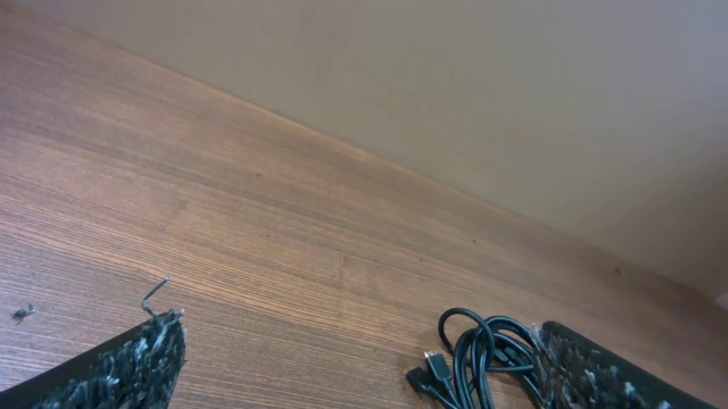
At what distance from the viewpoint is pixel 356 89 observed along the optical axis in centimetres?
58.5

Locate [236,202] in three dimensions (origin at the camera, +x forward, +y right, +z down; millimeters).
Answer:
(384, -134, -3)

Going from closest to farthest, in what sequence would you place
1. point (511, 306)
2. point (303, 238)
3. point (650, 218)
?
point (303, 238) → point (511, 306) → point (650, 218)

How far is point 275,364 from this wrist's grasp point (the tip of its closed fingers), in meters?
0.199

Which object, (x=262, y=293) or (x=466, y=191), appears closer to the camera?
(x=262, y=293)

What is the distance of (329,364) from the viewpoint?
0.934ft

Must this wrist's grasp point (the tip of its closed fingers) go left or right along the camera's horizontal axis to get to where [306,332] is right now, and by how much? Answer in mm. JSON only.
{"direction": "left", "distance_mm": 46}

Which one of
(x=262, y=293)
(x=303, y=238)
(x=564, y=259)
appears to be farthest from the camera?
(x=564, y=259)

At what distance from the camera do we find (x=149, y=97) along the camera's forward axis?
46.8 centimetres

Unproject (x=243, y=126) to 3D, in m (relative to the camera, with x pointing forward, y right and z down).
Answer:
(0.517, -0.169, -0.111)

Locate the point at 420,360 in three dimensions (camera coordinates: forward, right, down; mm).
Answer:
(328, 49, 138)

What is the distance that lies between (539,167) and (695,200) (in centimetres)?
34.6

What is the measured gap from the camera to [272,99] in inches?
23.14

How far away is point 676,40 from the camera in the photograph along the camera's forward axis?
55.9 centimetres

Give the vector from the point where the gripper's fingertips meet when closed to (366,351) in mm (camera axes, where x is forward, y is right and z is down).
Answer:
(214, 3, 89)

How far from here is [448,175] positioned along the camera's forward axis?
675 millimetres

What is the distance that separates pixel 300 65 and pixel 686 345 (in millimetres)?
769

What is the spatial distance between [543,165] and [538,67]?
180 millimetres

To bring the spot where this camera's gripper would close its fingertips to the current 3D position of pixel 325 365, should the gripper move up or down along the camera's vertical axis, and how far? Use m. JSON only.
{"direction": "down", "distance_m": 0.089}

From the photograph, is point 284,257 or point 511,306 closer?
point 284,257

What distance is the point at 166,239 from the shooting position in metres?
0.308

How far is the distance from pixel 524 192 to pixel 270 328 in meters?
0.574

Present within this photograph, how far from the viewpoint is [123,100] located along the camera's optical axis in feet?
1.426

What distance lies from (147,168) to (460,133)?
47.1 centimetres

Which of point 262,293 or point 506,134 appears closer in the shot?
point 262,293

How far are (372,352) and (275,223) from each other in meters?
0.163

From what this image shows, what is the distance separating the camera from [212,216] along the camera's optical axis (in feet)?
1.154
